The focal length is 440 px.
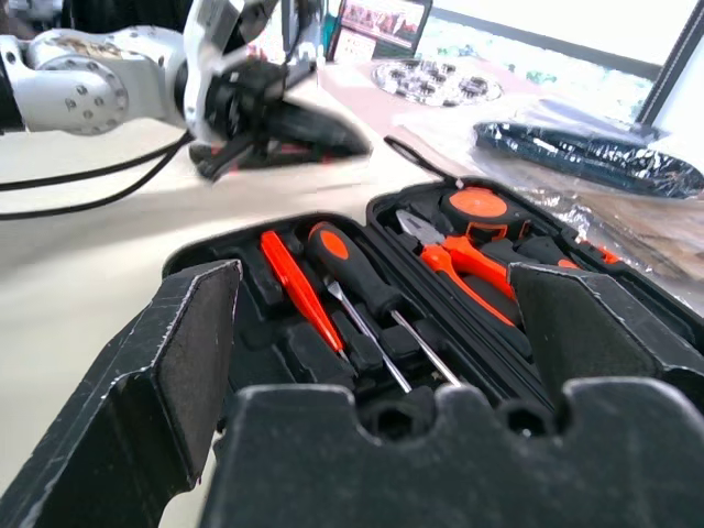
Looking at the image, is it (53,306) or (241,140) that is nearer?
(53,306)

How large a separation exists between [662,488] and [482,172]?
0.451 meters

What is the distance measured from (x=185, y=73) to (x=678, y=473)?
326 mm

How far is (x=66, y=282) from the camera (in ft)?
0.962

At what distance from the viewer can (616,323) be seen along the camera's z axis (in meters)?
0.065

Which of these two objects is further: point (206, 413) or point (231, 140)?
point (231, 140)

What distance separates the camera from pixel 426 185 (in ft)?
1.233

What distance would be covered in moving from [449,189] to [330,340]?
0.643 feet

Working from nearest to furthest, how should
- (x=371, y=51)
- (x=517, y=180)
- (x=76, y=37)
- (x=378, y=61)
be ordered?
(x=76, y=37), (x=517, y=180), (x=378, y=61), (x=371, y=51)

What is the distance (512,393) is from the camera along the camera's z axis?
224 millimetres

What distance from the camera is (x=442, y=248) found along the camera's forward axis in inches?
12.47

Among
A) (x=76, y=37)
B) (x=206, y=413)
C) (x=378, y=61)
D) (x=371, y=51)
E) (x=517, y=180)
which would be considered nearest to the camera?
(x=206, y=413)

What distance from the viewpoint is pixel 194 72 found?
11.15 inches

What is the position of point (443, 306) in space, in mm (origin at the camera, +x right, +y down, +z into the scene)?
(59, 29, 270)

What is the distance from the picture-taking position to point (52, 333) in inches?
10.26

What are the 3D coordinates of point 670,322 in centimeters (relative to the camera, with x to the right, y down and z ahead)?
(18.2, 3.6, 24.4)

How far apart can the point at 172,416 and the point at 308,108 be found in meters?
0.294

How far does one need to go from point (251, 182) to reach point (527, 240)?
0.251 m

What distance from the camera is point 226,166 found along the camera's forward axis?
0.330 meters

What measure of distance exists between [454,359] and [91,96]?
0.276 meters

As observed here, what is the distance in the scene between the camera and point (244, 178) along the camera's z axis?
41.8 centimetres

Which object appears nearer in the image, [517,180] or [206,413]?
[206,413]

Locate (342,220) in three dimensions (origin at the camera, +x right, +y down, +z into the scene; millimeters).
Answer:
(-4, -30, 328)
